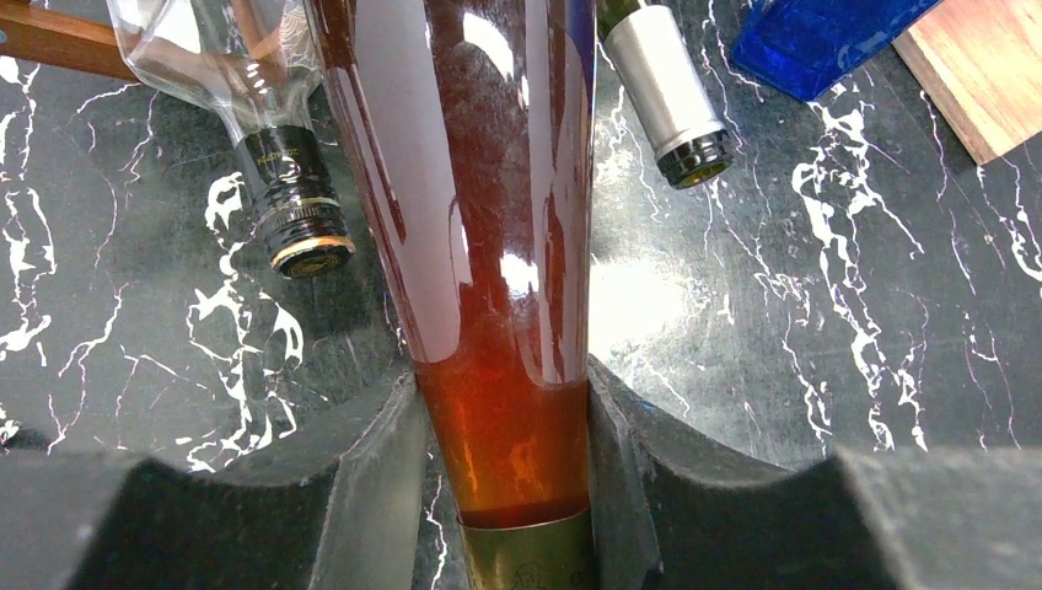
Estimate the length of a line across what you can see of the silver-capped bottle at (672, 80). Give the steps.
True span ≈ 2.6 cm
Endpoints: (632, 100), (695, 70)
Span in pixels = √((695 − 632)² + (100 − 70)²) = 70 px
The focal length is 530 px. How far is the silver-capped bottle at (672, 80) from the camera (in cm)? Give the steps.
Distance from the camera = focal length × true span / span in pixels = 530 × 2.6 / 70 = 19.7 cm
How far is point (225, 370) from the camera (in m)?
0.246
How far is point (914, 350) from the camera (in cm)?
29.9
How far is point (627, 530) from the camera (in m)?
0.084
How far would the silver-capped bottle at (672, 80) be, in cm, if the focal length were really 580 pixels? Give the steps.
Distance from the camera = focal length × true span / span in pixels = 580 × 2.6 / 70 = 21.5 cm
